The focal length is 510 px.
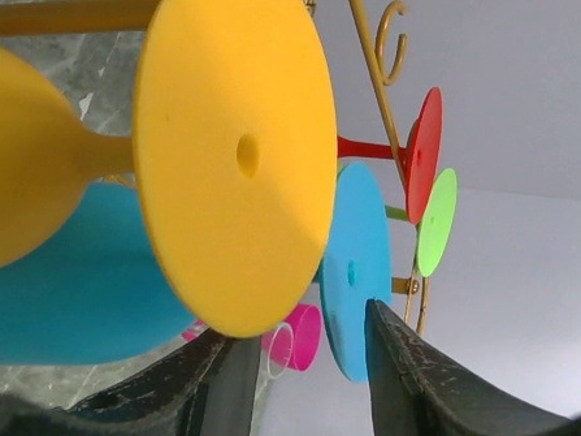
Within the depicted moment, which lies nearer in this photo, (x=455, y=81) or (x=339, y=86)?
(x=455, y=81)

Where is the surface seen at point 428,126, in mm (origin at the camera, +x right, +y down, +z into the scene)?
(74, -48, 269)

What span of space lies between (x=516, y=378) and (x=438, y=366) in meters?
0.854

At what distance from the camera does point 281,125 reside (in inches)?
4.38

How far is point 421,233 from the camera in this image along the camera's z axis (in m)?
0.322

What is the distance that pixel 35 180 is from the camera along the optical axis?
13.0 cm

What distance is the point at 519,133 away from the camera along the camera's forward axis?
0.799 meters

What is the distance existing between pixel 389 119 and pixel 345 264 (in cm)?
9.7

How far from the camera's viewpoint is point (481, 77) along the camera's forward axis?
710 mm

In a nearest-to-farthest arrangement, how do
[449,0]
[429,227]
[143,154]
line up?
1. [143,154]
2. [429,227]
3. [449,0]

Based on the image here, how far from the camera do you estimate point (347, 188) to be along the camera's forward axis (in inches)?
6.31

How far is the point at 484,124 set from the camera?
80.7 cm

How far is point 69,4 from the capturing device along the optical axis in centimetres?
16.2

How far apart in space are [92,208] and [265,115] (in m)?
0.115

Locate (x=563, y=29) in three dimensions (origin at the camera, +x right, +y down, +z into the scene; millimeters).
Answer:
(322, -222, 588)

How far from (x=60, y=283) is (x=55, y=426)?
160mm

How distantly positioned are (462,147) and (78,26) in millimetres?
816

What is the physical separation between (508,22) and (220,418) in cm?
64.5

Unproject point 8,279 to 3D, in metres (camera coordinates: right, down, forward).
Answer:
(-0.104, 0.023, 0.192)

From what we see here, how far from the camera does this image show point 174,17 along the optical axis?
0.078 metres

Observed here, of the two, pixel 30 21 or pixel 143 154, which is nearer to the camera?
pixel 143 154

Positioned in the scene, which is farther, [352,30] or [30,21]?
[352,30]

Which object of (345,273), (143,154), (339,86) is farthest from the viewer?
(339,86)
